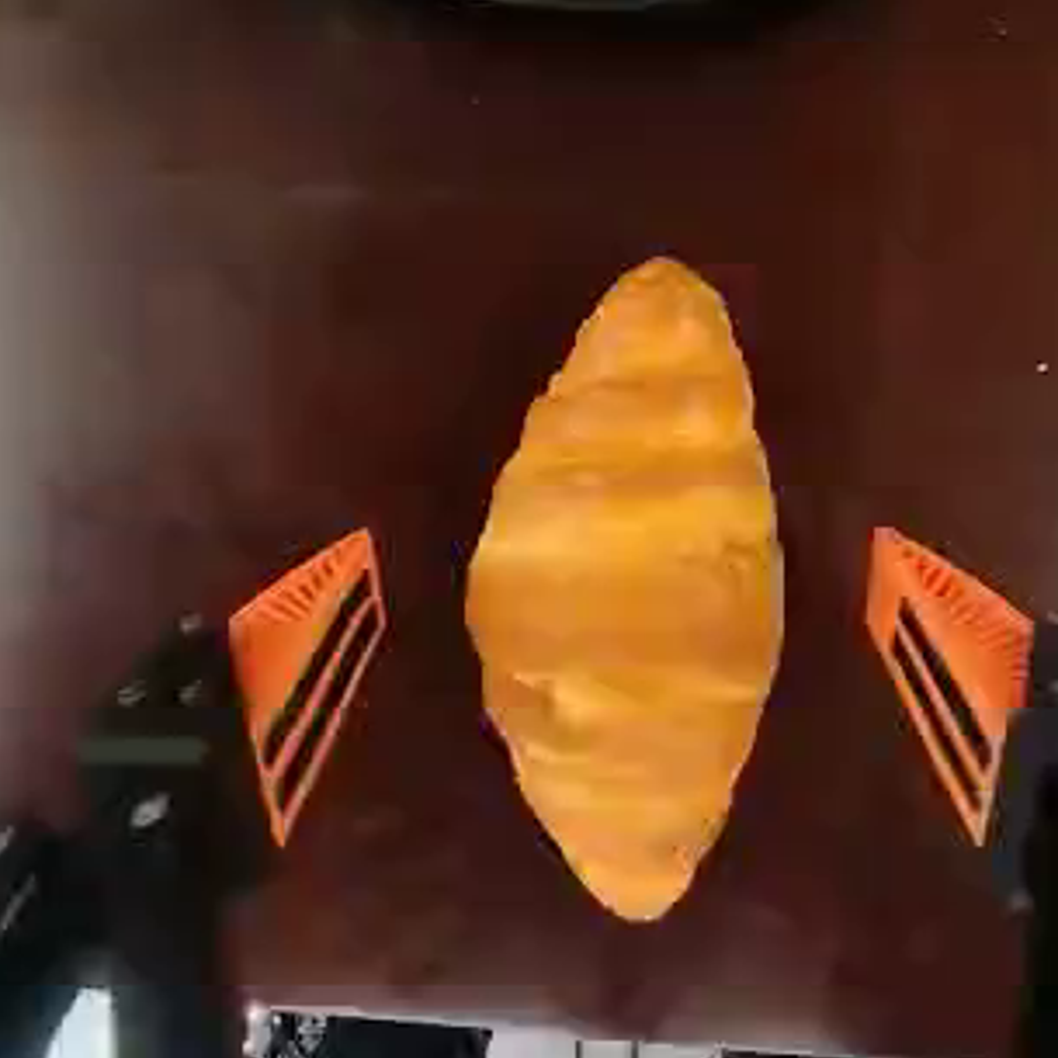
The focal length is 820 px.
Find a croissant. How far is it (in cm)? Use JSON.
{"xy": [626, 581], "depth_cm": 15.5}
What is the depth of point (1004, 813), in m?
0.12
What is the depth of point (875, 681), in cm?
19.9
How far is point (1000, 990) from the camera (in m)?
0.20
